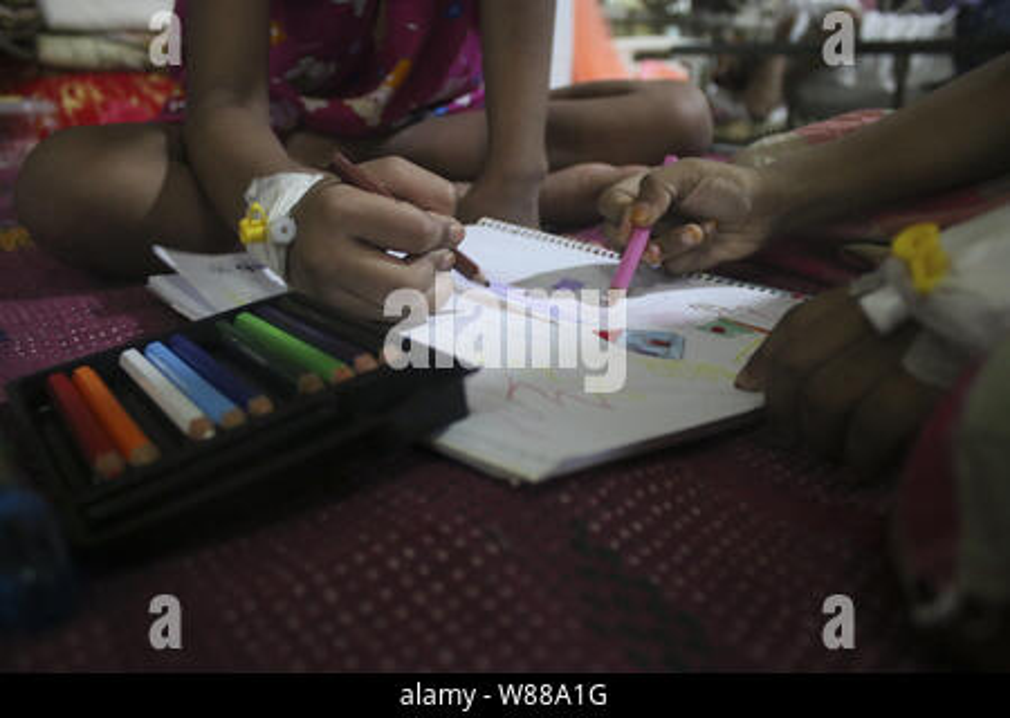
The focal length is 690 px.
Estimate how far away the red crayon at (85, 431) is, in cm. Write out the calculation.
Edges: (50, 374), (114, 475)
Real size: about 4.8 cm
Apparent size = sqrt((114 - 50)^2 + (475 - 374)^2) = 120 px
Depth = focal length * real size / apparent size = 690 * 4.8 / 120 = 27.6 cm
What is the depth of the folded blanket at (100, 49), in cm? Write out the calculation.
Edges: (35, 51), (148, 51)
Real size: about 21.0 cm
Apparent size = 148 - 35 = 113 px
Depth = focal length * real size / apparent size = 690 * 21.0 / 113 = 128.2 cm
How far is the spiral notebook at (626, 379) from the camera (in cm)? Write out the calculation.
Edges: (429, 328), (773, 325)
Real size: about 17.3 cm
Apparent size = sqrt((773 - 429)^2 + (328 - 325)^2) = 344 px
Depth = focal length * real size / apparent size = 690 * 17.3 / 344 = 34.7 cm
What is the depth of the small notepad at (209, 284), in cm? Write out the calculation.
Edges: (147, 279), (287, 291)
Real size: about 9.9 cm
Apparent size = sqrt((287 - 147)^2 + (291 - 279)^2) = 141 px
Depth = focal length * real size / apparent size = 690 * 9.9 / 141 = 48.4 cm
